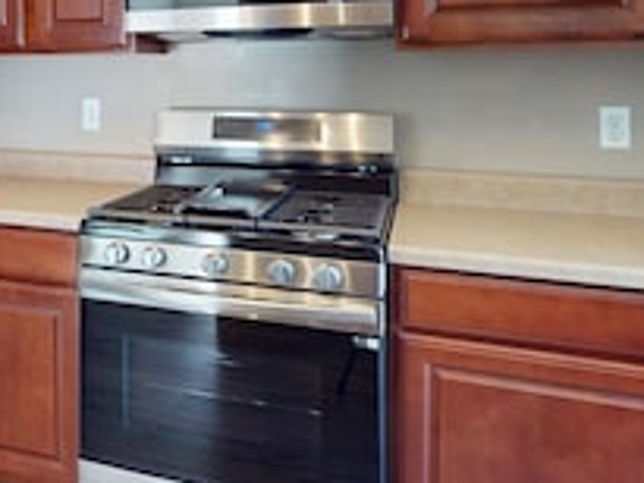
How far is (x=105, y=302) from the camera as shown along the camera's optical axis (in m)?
2.16

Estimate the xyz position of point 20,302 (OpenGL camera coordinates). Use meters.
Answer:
(-0.84, -0.18, -2.28)

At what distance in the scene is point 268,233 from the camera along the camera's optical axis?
80.8 inches

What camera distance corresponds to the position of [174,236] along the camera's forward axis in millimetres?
2083

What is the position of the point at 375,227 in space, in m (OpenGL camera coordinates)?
(0.11, 0.04, -2.12)

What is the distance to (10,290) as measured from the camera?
2.29m

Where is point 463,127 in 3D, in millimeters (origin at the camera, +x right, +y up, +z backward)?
(375, 334, -2603)

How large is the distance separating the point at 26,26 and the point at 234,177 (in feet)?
2.64

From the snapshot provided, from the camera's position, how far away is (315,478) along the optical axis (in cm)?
209

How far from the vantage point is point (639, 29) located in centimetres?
217

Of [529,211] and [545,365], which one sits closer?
[545,365]

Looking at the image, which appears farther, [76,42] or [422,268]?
[76,42]

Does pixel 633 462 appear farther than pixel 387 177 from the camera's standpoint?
No

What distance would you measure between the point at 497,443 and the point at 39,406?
3.84 ft

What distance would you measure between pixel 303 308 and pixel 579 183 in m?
0.93

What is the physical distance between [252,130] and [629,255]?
1.09m

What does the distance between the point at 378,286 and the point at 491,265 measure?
237 millimetres

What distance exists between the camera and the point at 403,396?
2.08 meters

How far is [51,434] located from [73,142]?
1040mm

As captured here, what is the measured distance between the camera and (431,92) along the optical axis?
2604 millimetres

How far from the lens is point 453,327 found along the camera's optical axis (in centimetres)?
203
